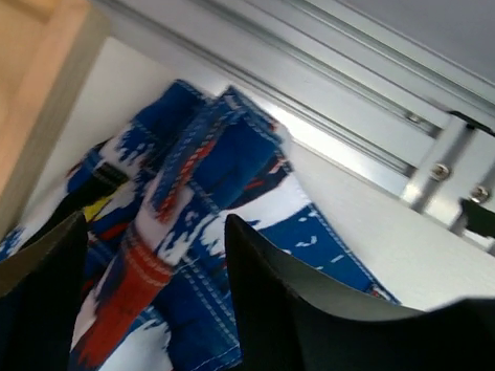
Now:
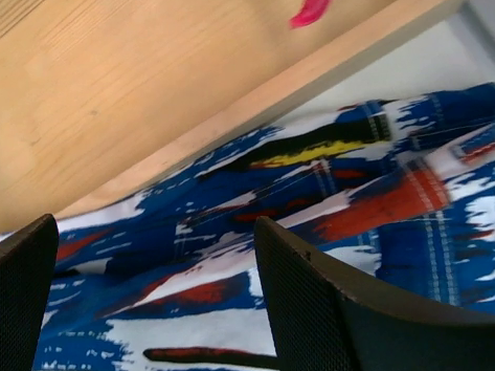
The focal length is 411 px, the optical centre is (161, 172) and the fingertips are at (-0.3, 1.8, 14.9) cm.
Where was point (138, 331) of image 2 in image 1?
out of view
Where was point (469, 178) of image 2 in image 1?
[172, 239]
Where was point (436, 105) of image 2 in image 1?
[143, 129]
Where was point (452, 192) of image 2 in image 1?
[167, 260]
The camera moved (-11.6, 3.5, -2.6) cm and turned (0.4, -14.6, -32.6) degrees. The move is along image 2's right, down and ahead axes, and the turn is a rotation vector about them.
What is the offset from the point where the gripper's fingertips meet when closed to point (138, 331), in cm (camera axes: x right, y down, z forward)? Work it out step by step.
Same point in image 1: out of view, so can't triangulate
Depth by eye ≈ 32.3 cm
Right of the camera = (x - centre x) · depth / focal length = (138 - 161) · 32.3 / 411 = -1.8 cm
Down from the camera = (y - centre y) · depth / focal length = (331 - 172) · 32.3 / 411 = 12.5 cm
From the fingertips = (right, down, depth) - fingertips = (-1.8, 12.5, 32.3) - (-0.3, 1.8, 14.9) = (-1.5, 10.7, 17.4) cm
Between the fingers? no
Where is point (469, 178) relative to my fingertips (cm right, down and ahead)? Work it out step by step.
Same point in image 1: (172, 239)
Lens distortion: small
Corrected for the turn = (172, 239) rotated by (-0.4, 14.6, 32.6) degrees = (233, 269)
Disparity in x = 233 - 469 = -236 px
Pixels from centre = 233 - 161 = 72 px
Depth = (focal length · move right - pixels from centre · move ahead) / disparity = (411 · (-11.6) - 72 · (-2.6)) / (-236) = (-4767.6 - (-187.2)) / (-236) = -4580.4 / (-236) = 19.4 cm
Right of the camera ≈ 14.7 cm
Down from the camera ≈ 0.3 cm
From the fingertips = (right, down, depth) - fingertips = (14.7, 0.3, 19.4) - (-0.3, 1.8, 14.9) = (15.0, -1.5, 4.5) cm
Between the fingers? no
